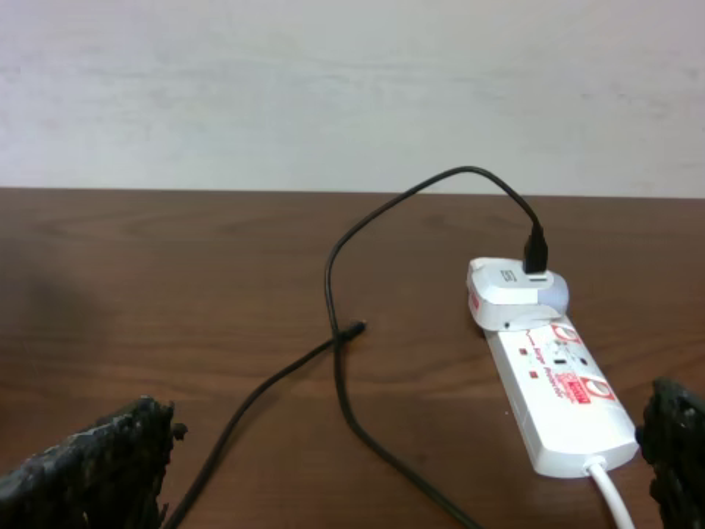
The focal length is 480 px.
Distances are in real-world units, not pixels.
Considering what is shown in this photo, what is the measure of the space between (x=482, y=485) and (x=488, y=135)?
0.435 metres

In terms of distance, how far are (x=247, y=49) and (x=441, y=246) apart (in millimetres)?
306

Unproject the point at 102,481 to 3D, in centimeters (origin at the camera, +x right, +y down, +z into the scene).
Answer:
(-3.9, 3.4, 7.8)

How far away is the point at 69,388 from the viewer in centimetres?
33.5

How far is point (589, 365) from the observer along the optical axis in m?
0.301

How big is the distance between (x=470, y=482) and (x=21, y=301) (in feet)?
1.277

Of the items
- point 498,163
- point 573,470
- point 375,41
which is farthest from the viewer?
point 498,163

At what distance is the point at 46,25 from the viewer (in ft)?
1.746

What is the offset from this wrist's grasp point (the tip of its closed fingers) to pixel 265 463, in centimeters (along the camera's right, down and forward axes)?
(-5.8, 8.1, 18.6)

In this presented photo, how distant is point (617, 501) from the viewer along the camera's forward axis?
234mm

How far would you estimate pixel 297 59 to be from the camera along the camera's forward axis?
540mm

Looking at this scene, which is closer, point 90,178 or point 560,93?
point 560,93

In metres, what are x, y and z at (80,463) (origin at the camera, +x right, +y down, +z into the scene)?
(-0.040, 0.029, 0.073)

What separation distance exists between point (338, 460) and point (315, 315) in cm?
14.2

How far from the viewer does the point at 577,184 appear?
0.606 meters

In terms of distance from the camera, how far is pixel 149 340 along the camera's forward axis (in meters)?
0.377

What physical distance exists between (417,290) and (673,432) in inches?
13.66

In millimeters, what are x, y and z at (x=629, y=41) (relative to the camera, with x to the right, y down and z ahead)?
(318, -256, 517)

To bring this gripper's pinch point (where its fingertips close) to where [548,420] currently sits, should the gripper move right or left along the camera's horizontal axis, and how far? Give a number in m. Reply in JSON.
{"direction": "right", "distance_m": 0.105}

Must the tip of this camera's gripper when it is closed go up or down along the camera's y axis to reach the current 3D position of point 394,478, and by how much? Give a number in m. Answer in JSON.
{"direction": "down", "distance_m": 0.086}

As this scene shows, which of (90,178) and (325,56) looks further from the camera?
(90,178)

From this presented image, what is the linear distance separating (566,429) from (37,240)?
0.525 m

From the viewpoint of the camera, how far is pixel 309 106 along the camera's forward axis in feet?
1.857

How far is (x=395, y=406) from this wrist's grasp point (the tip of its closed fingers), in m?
0.228

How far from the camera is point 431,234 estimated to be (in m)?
0.518

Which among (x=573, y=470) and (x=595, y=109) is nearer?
(x=573, y=470)

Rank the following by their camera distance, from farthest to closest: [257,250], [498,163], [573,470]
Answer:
[498,163] → [257,250] → [573,470]
